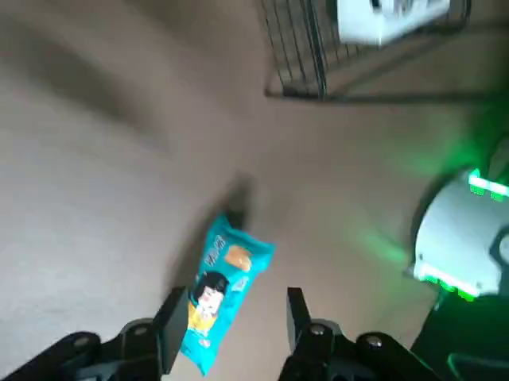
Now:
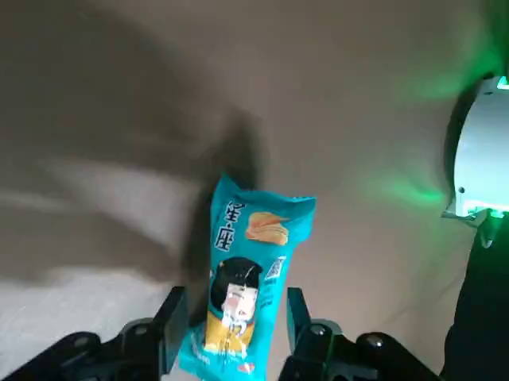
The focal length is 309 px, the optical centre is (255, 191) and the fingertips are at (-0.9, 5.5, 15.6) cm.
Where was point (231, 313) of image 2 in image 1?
[203, 305]
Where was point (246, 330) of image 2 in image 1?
[210, 318]
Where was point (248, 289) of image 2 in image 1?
[217, 293]
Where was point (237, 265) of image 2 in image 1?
[214, 276]
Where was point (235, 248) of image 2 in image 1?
[216, 264]
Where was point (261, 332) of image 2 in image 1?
[221, 322]
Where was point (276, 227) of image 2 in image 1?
[245, 258]
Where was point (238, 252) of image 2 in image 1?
[217, 268]
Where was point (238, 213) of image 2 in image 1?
[224, 243]
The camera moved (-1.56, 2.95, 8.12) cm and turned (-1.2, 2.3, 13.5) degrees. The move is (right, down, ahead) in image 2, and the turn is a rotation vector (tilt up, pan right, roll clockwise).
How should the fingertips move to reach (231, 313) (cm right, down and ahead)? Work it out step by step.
Same point in image 1: (203, 305)
Lens distortion: small, but the shift is too small to rely on once the turn is undone
Estimated depth ≈ 14.6 cm
Right of the camera = (x - centre x) × depth / focal length = (231 - 255) × 14.6 / 309 = -1.1 cm
Down from the camera = (y - centre y) × depth / focal length = (313 - 191) × 14.6 / 309 = 5.8 cm
Offset = (right, down, depth) - fingertips = (-1.1, 5.8, 14.6) - (-0.9, 5.5, 15.6) = (-0.2, 0.3, -1.0) cm
Is that point where the fingertips would close? yes
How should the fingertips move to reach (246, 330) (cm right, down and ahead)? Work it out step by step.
Same point in image 1: (210, 318)
Lens distortion: small
Without the rotation = (210, 318) rotated by (1.2, -2.3, -13.5) degrees = (228, 320)
Shift in x = 228 - 246 = -18 px
Pixels from centre = 228 - 255 = -27 px
Depth = (focal length × move right - pixels from centre × move ahead) / shift = (309 × (-1.56) - (-27) × 8.12) / (-18) = (-482.04 - (-219.24)) / (-18) = -262.8 / (-18) = 14.6 cm
Right of the camera = (x - centre x) × depth / focal length = (246 - 255) × 14.6 / 309 = -0.4 cm
Down from the camera = (y - centre y) × depth / focal length = (330 - 191) × 14.6 / 309 = 6.6 cm
Offset = (right, down, depth) - fingertips = (-0.4, 6.6, 14.6) - (-0.9, 5.5, 15.6) = (0.5, 1.1, -1.0) cm
Is that point where the fingertips would close? maybe
